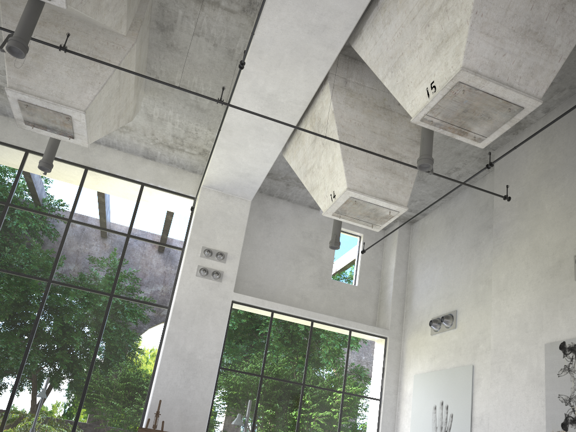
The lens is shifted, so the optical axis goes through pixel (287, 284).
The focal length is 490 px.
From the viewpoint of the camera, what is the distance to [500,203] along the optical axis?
417 inches

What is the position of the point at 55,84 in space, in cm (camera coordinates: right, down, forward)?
(-355, -306, 754)

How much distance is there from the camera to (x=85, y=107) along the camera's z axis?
7594mm

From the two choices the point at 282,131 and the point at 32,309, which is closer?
the point at 282,131

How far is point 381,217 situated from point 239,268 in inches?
223

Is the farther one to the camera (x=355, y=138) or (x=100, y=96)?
(x=355, y=138)

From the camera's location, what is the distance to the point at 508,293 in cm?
967

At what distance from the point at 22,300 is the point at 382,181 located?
1939 centimetres

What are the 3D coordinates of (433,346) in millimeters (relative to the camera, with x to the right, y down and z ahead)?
(3683, 1566, 12467)

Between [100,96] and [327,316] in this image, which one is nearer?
[100,96]

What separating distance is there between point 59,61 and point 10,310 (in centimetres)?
1747

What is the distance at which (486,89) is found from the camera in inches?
236

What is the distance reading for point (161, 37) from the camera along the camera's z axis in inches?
375

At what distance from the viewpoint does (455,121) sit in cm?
660

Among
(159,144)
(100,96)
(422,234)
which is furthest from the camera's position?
(422,234)

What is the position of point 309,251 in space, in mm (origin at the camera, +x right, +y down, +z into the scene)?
(629, -1001, 14726)

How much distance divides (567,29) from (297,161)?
567 centimetres

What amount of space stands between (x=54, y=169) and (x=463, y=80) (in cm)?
2441

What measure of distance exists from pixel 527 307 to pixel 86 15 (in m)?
8.41

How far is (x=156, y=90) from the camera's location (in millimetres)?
11049

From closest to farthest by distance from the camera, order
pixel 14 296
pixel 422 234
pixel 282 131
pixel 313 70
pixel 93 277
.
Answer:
pixel 313 70
pixel 282 131
pixel 422 234
pixel 14 296
pixel 93 277

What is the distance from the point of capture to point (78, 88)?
7.64 metres

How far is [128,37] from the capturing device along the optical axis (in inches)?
320
